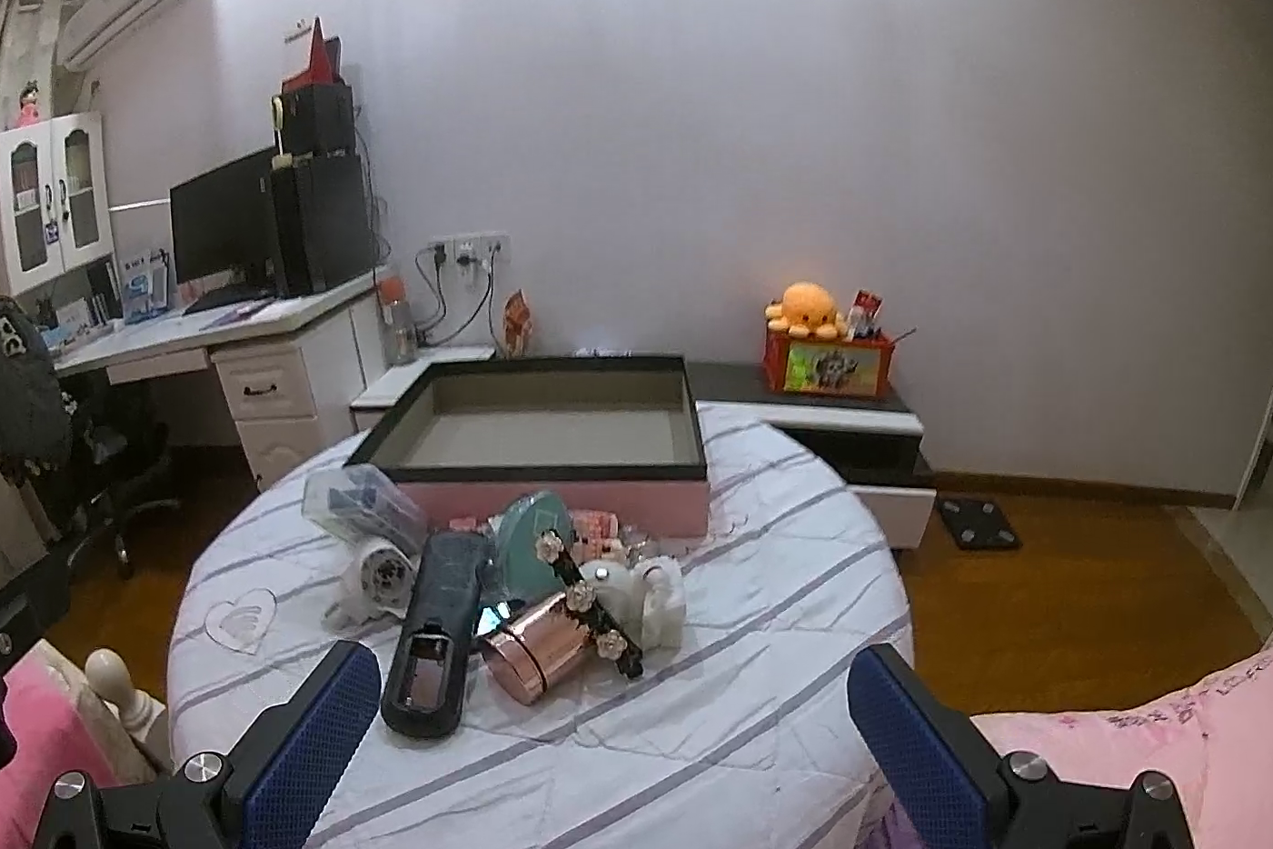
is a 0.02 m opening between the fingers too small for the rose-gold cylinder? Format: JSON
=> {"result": true}
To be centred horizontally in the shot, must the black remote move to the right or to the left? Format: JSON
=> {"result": "right"}
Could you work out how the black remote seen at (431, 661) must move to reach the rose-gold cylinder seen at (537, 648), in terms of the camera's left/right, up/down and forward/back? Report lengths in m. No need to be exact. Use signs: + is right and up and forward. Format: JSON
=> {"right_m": 0.06, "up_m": 0.01, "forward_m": -0.01}
